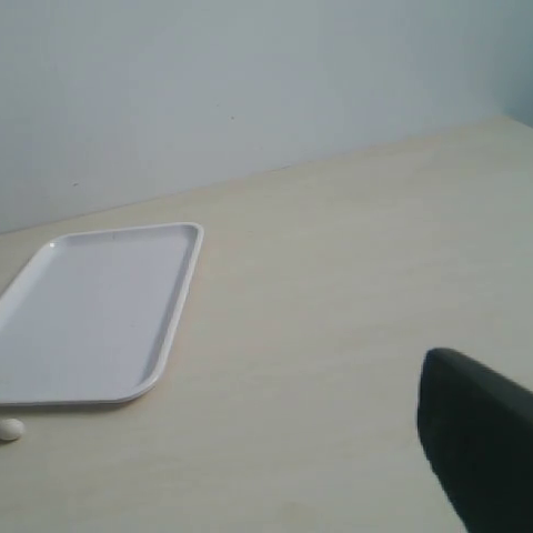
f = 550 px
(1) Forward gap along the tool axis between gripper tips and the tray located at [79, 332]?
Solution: 33.0 centimetres
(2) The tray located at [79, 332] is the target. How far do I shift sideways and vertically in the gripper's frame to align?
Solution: 9.6 centimetres to the left and 16.9 centimetres down
